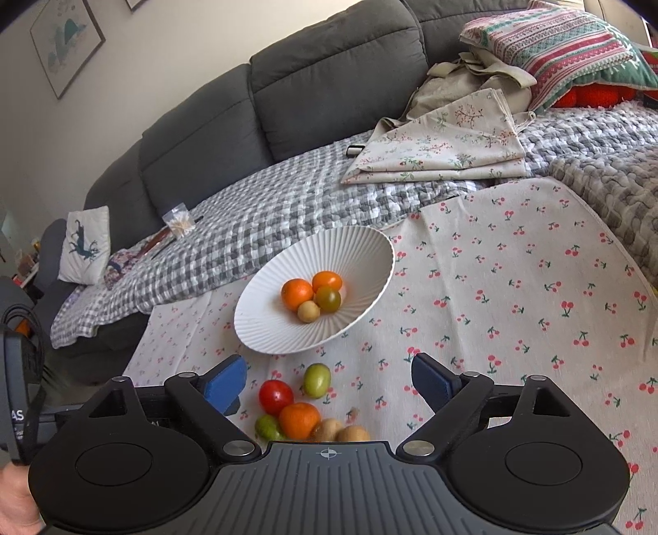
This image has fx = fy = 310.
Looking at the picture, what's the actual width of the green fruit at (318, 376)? Roughly 26 mm.
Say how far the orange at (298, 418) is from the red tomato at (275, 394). approx 42 mm
